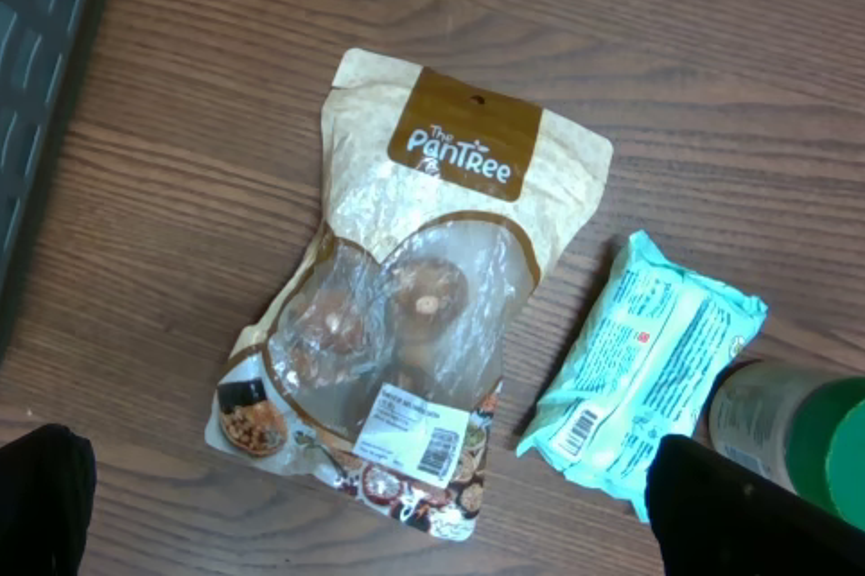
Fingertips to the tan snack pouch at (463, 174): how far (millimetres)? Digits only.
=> 211
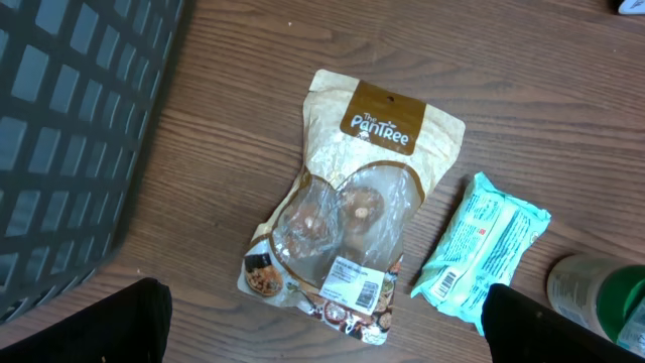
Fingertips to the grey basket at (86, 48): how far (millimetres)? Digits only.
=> 201
